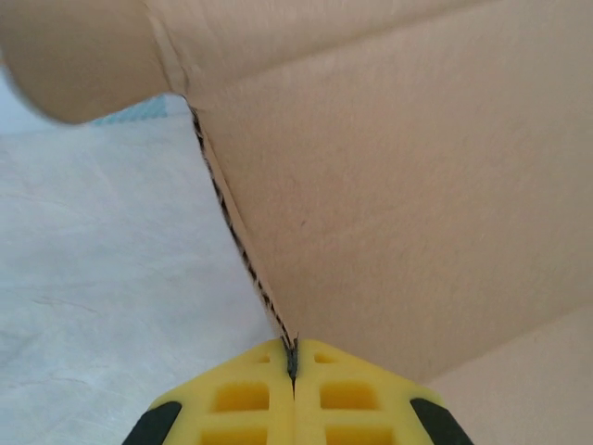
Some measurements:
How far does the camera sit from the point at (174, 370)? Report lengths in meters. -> 0.279 meters
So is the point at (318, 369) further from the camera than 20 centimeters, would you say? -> no
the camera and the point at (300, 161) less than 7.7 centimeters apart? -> no
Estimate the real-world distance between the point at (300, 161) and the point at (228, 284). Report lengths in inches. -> 8.8 inches
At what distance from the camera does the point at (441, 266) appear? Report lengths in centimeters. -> 15.7 centimeters
